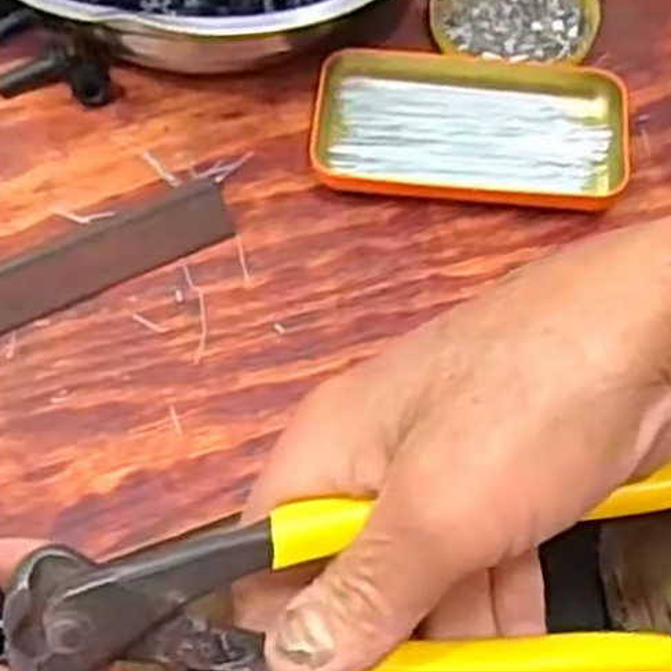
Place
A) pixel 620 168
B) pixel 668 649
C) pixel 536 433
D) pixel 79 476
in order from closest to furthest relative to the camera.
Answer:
1. pixel 536 433
2. pixel 668 649
3. pixel 79 476
4. pixel 620 168

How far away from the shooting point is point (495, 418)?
207mm

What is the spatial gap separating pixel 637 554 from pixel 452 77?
706 millimetres

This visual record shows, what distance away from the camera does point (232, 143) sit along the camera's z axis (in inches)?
20.26

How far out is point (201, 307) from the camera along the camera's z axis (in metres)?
0.47

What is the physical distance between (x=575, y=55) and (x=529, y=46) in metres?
0.02

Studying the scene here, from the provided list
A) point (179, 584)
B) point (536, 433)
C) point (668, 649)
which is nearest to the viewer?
point (536, 433)

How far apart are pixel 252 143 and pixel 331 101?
4.3 centimetres

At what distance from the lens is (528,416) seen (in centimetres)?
20.4

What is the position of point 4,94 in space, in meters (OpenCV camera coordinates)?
(-0.161, -0.118, 0.530)

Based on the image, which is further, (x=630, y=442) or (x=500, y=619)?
(x=500, y=619)

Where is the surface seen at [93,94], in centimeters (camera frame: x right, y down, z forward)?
(-11.6, -11.6, 51.8)

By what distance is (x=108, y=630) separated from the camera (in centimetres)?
24.0

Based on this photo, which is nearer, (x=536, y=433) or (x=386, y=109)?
(x=536, y=433)

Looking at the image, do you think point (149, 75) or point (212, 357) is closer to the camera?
point (212, 357)

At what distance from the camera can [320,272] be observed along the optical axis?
1.569ft

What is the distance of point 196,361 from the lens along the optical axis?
18.08 inches

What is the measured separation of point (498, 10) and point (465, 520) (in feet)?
1.31

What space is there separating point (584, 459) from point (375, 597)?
0.06 meters

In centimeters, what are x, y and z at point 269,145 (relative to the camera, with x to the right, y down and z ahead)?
(-3.2, -9.2, 51.4)

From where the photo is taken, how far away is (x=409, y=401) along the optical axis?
222mm

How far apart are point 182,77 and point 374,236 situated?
13.0 centimetres

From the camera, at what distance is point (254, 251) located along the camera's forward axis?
483mm
